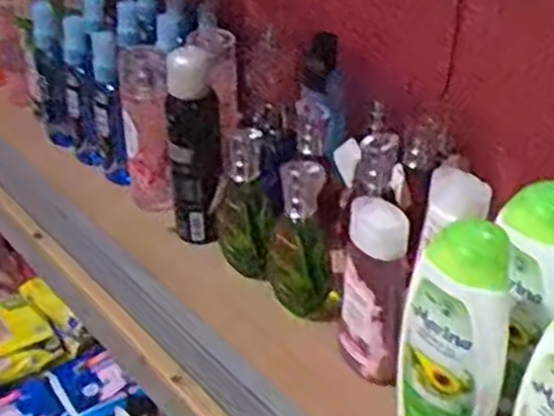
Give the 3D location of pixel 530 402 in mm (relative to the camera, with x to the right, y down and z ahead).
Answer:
(135, 104, 413)

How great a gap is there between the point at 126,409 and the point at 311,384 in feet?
1.117

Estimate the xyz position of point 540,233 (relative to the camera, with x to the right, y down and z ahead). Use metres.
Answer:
(0.146, 0.014, 0.428)

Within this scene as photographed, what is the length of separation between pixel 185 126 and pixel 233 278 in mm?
135

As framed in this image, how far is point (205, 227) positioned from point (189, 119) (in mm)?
92

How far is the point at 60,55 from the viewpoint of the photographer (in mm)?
727

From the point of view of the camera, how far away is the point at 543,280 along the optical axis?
0.455 metres

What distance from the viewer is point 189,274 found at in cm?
69.2

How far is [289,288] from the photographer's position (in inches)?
23.65

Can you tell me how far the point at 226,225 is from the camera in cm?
63.3

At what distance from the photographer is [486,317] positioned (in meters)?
0.424

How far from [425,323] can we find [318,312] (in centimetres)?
16.0

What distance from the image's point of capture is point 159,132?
0.646 m

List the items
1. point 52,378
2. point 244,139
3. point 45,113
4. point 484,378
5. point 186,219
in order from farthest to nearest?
point 52,378
point 45,113
point 186,219
point 244,139
point 484,378

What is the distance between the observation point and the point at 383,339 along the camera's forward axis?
51.5 centimetres

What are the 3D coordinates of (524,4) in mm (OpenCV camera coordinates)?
(205, -169, 639)

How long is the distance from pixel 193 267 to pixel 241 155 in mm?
151

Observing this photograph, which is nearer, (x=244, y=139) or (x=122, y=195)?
(x=244, y=139)

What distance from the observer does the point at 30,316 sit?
3.289 feet

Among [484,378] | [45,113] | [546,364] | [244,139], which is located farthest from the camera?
[45,113]

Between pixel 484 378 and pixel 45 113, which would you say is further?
pixel 45 113

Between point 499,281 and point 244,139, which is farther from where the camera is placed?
point 244,139

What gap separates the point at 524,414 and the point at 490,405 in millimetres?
35
